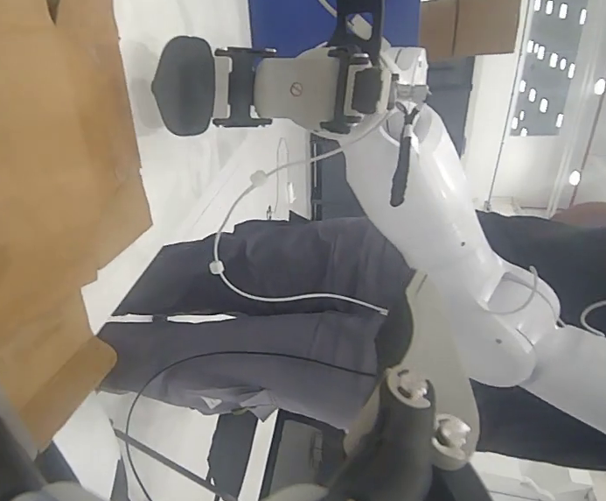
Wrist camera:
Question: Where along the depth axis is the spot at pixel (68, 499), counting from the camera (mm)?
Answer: 57

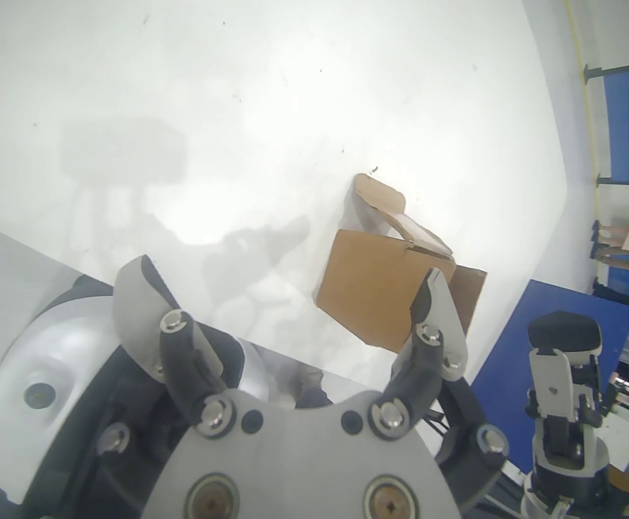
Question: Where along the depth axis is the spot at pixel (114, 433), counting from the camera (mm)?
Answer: 63

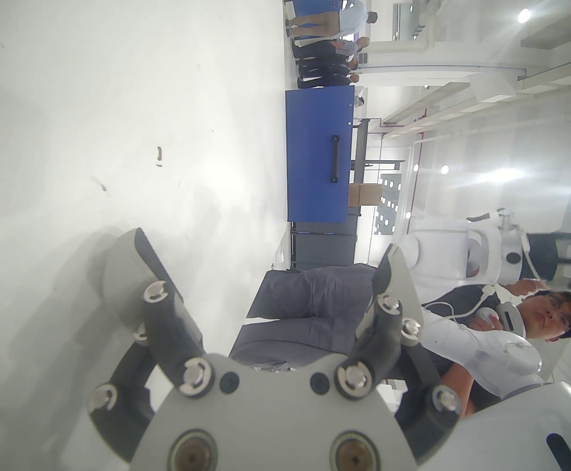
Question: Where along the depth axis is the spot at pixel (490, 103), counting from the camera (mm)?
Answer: 4513

